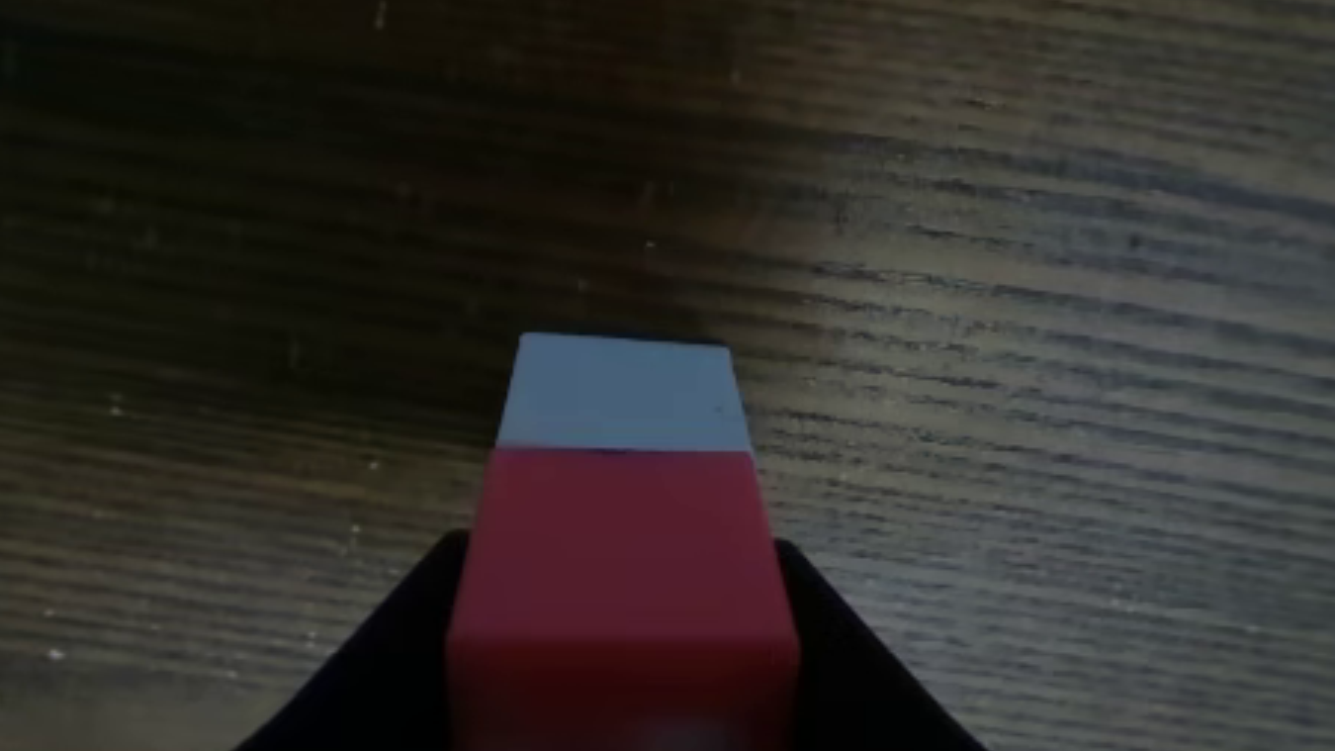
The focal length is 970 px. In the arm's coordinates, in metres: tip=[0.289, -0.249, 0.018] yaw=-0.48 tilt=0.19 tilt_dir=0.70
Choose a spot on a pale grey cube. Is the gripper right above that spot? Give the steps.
Pale grey cube: at (627, 396)
Where the gripper would land: (605, 453)
Error right in the image ~ 0.002 m
Error up in the image ~ 0.016 m
Image right, in the arm's axes = (cos(yaw), sin(yaw)) = (cos(-0.48), sin(-0.48)) = (0.887, -0.462)
Image up, in the arm's axes = (-sin(yaw), cos(yaw)) = (0.462, 0.887)
Move = error right * image right + error up * image up = 0.002 * (0.887, -0.462) + 0.016 * (0.462, 0.887) = (0.009, 0.013) m
New position = tip + move = (0.289, -0.249) + (0.009, 0.013) = (0.298, -0.236) m
Length of the move = sqrt(0.009**2 + 0.013**2) = 0.016 m
Lined up (within 0.02 m)? 0.016 < 0.02, so yes
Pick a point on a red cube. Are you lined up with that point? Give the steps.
Red cube: at (621, 565)
Where the gripper would land: (605, 453)
Error right in the image ~ 0.001 m
Error up in the image ~ 0.014 m (measured parallel to the ground, though from here the point appears below the landing spot)
Image right, in the arm's axes = (cos(yaw), sin(yaw)) = (cos(-0.48), sin(-0.48)) = (0.887, -0.462)
Image up, in the arm's axes = (-sin(yaw), cos(yaw)) = (0.462, 0.887)
Move = error right * image right + error up * image up = 0.001 * (0.887, -0.462) + 0.014 * (0.462, 0.887) = (0.007, 0.012) m
New position = tip + move = (0.289, -0.249) + (0.007, 0.012) = (0.296, -0.237) m
Length of the move = sqrt(0.007**2 + 0.012**2) = 0.014 m
Lined up (within 0.02 m)? 0.014 < 0.02, so yes
